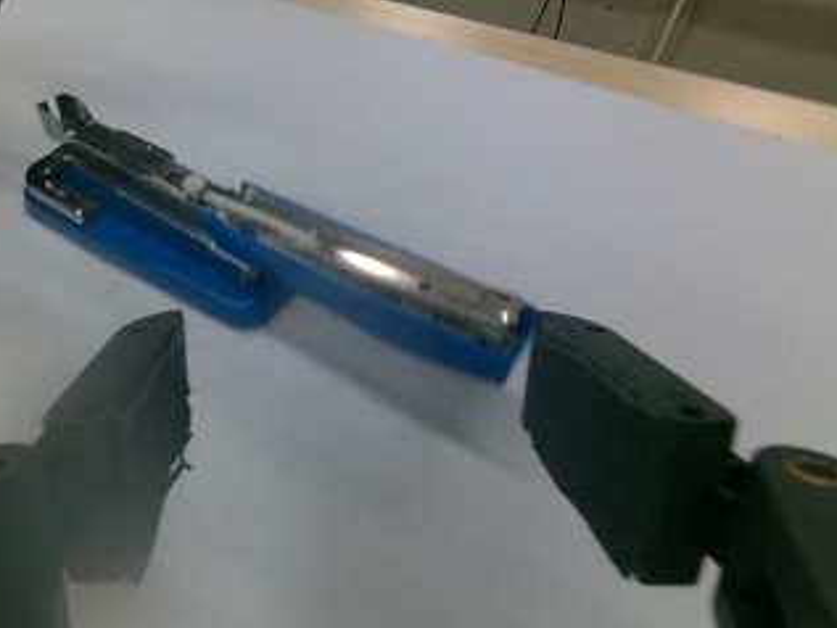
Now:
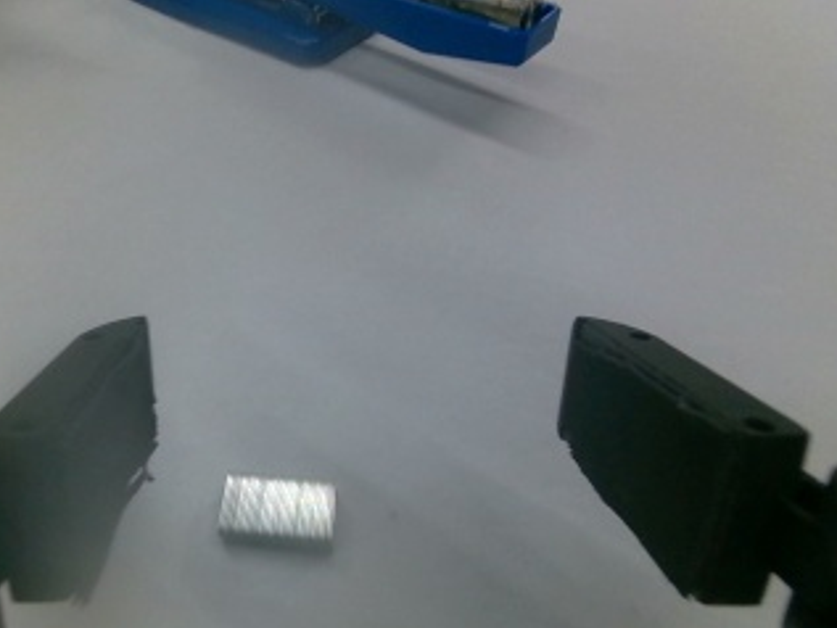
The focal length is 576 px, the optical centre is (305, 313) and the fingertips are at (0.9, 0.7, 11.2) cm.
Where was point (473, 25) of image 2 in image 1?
[457, 340]
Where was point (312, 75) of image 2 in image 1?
[249, 339]
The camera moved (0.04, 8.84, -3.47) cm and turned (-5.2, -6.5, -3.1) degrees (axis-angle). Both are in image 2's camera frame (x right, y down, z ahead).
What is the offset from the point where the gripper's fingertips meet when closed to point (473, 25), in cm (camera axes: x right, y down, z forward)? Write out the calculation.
Match in image 1: (457, 340)
Lens distortion: small
Corrected for the turn = (457, 340) rotated by (5.2, 6.5, 3.1) degrees = (529, 298)
Shift in y = 298 - 25 = 273 px
Pixels from centre = 298 - 313 = -15 px
Depth = (focal length · move down - pixels from centre · move ahead) / shift = (576 · 8.84 - (-15) · (-3.47)) / 273 = (5091.84 - 52.05) / 273 = 5039.79 / 273 = 18.5 cm
Right of the camera = (x - centre x) · depth / focal length = (473 - 305) · 18.5 / 576 = 5.4 cm
Down from the camera = (y - centre y) · depth / focal length = (25 - 313) · 18.5 / 576 = -9.2 cm
Offset = (right, down, depth) - fingertips = (5.4, -9.2, 18.5) - (0.9, 0.7, 11.2) = (4.5, -9.9, 7.3) cm
Would closing now pinch that exact spot? no
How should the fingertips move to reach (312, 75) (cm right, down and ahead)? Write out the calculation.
Match in image 1: (249, 339)
Lens distortion: small
Corrected for the turn = (249, 339) rotated by (5.2, 6.5, 3.1) degrees = (315, 285)
Shift in y = 285 - 75 = 210 px
Pixels from centre = 285 - 313 = -28 px
Depth = (focal length · move down - pixels from centre · move ahead) / shift = (576 · 8.84 - (-28) · (-3.47)) / 210 = (5091.84 - 97.16) / 210 = 4994.68 / 210 = 23.8 cm
Right of the camera = (x - centre x) · depth / focal length = (312 - 305) · 23.8 / 576 = 0.3 cm
Down from the camera = (y - centre y) · depth / focal length = (75 - 313) · 23.8 / 576 = -9.8 cm
Offset = (right, down, depth) - fingertips = (0.3, -9.8, 23.8) - (0.9, 0.7, 11.2) = (-0.6, -10.5, 12.6) cm
Would closing now pinch that exact spot? no
